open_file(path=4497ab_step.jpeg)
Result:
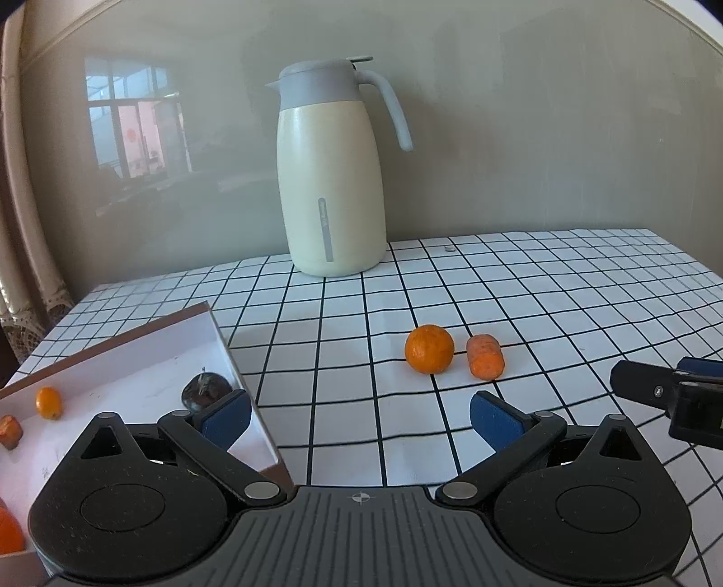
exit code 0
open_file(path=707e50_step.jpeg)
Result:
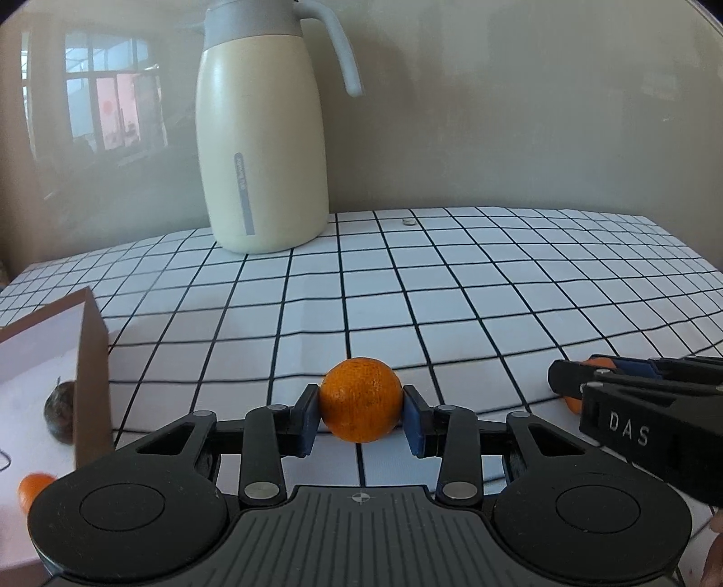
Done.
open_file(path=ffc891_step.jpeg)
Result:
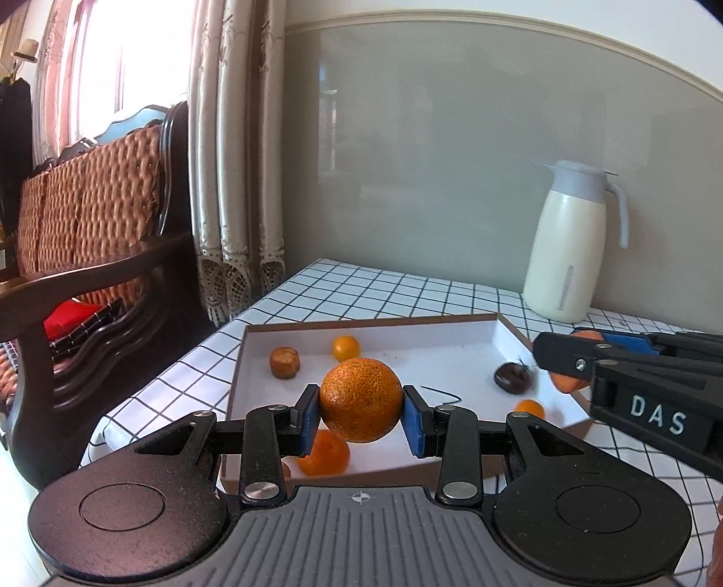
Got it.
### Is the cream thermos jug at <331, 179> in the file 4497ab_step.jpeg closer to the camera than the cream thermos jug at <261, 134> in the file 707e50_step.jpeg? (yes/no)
no

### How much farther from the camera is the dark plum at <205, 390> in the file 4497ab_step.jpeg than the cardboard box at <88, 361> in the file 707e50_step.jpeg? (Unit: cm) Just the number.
7.4

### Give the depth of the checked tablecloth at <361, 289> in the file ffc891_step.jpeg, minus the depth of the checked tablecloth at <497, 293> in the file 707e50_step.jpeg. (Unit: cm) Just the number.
33.6

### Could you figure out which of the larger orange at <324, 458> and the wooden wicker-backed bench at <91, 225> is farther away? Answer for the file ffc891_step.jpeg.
wooden wicker-backed bench

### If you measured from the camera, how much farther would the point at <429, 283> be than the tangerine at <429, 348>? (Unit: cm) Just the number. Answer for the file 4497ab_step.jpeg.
13.9

